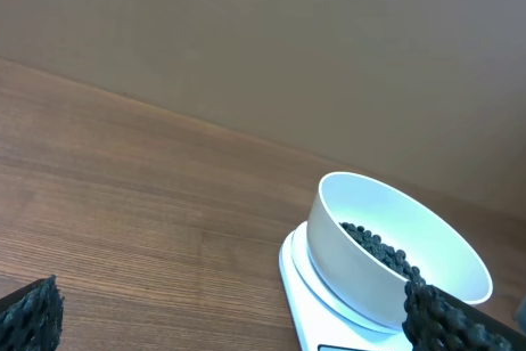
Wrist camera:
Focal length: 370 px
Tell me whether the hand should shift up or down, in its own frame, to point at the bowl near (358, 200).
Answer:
down
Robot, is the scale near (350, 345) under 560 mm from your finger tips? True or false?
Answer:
true
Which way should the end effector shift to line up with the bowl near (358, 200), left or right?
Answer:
right
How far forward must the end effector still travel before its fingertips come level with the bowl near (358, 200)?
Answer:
~275 mm
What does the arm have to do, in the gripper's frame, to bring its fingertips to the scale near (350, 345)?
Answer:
right 89 mm; down 187 mm; forward 136 mm
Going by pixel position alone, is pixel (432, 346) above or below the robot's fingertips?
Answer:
below
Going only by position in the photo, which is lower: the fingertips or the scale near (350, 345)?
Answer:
the scale near (350, 345)
